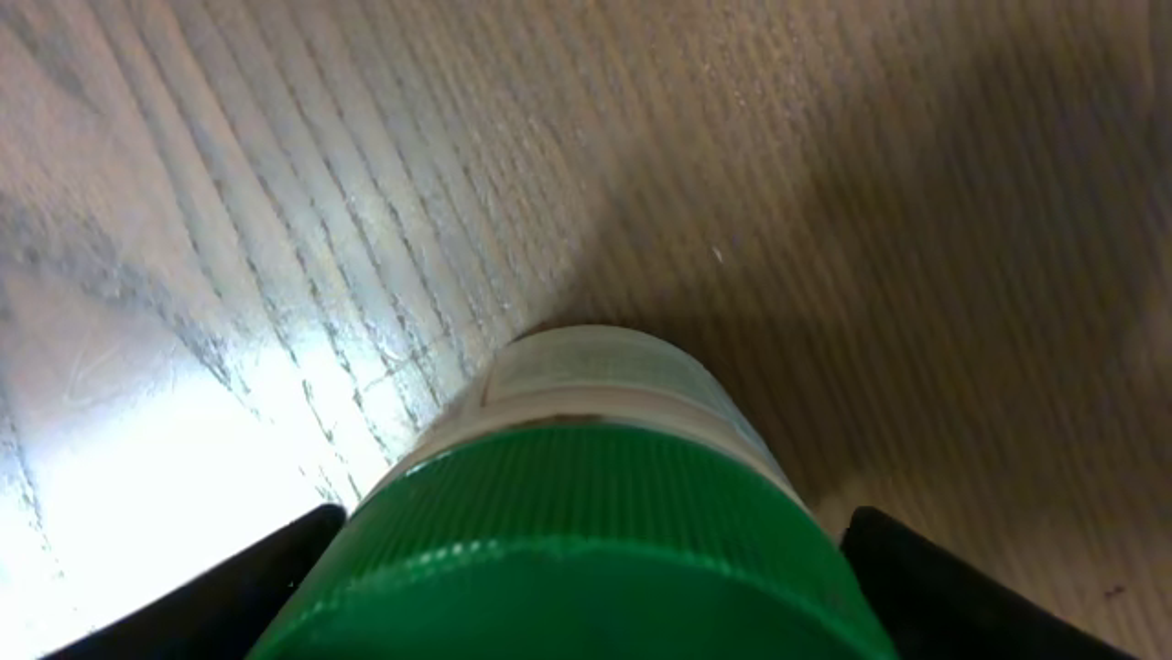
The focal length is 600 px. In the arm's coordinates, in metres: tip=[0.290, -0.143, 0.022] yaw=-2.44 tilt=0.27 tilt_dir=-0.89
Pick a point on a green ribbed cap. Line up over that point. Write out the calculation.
Green ribbed cap: pixel (586, 552)
Where the gripper would land: (585, 457)
Gap right in the picture ≈ 0.001 m
Gap up in the picture ≈ 0.021 m (measured in the arm's xy plane; from this camera angle, the point appears below the landing spot)
Picture right, in the arm's axes = (cos(yaw), sin(yaw)) = (cos(-2.44), sin(-2.44)) = (-0.764, -0.645)
Picture up, in the arm's axes = (-sin(yaw), cos(yaw)) = (0.645, -0.764)
Move = gap right × picture right + gap up × picture up = 0.001 × (-0.764, -0.645) + 0.021 × (0.645, -0.764) = (0.013, -0.017) m
Target = tip + move = (0.290, -0.143) + (0.013, -0.017) = (0.303, -0.160) m
Length of the move = √(0.013² + (-0.017)²) = 0.021 m
Lined up before moving (within 0.02 m)? 0.021 ≥ 0.02, so no
